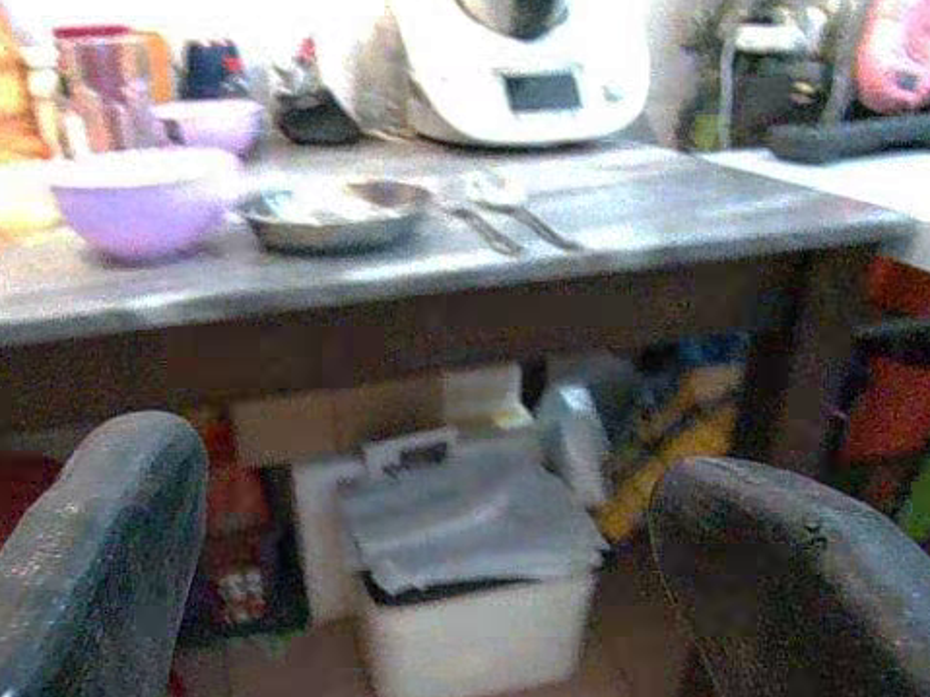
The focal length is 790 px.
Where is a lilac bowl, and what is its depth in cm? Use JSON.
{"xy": [144, 216], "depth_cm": 55.3}
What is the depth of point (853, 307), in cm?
67.1
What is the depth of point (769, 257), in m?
0.633
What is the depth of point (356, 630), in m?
1.256
